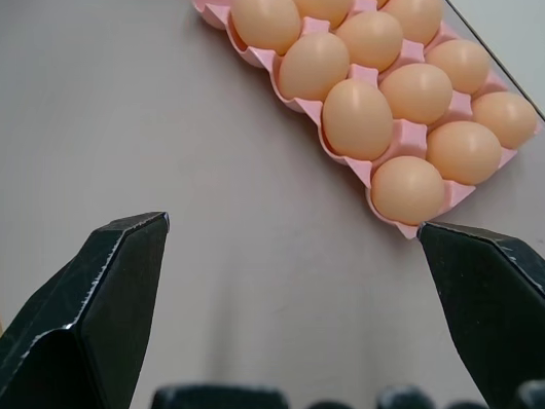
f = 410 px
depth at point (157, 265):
9.4 centimeters
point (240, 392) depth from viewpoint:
5.1 centimeters
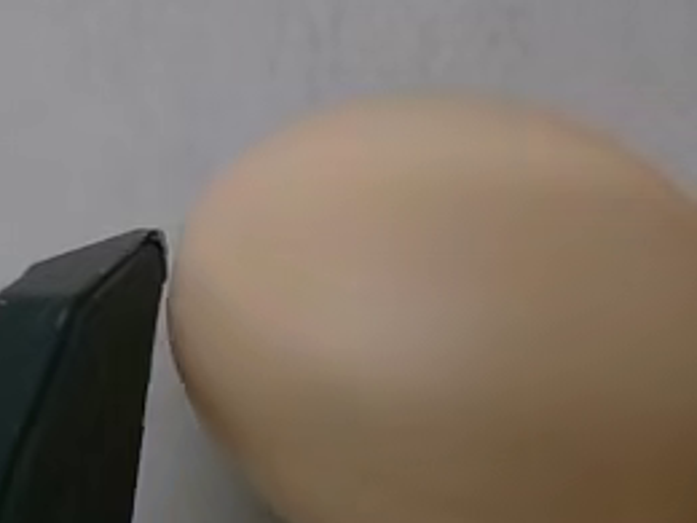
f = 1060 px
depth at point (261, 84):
12.8 centimeters
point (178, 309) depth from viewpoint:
9.0 centimeters
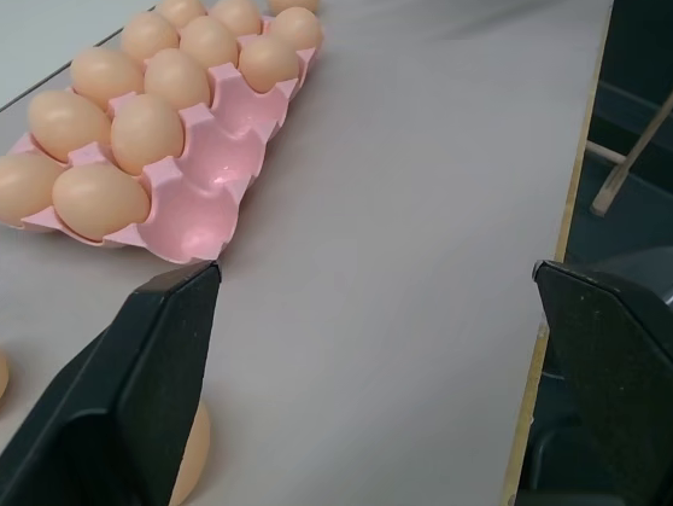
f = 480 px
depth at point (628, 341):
7.3 centimeters
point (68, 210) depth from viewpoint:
21.9 centimeters
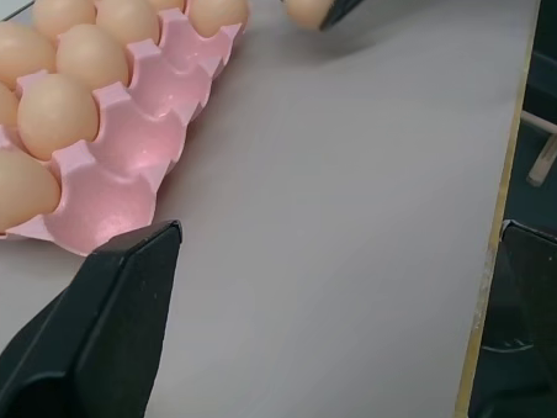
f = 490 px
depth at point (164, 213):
25.6 centimeters
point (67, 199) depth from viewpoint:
23.1 centimeters
